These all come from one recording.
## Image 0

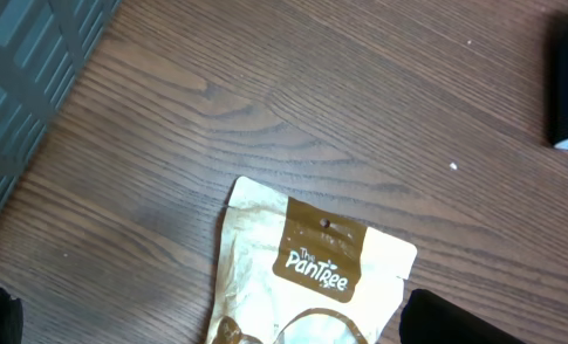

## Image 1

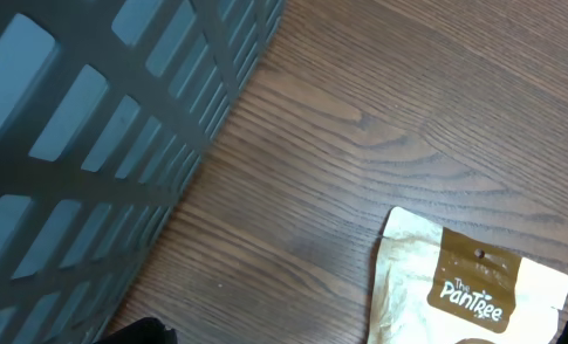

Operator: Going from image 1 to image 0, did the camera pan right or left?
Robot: Right.
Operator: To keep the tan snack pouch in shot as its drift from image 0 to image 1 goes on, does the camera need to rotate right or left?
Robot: Right.
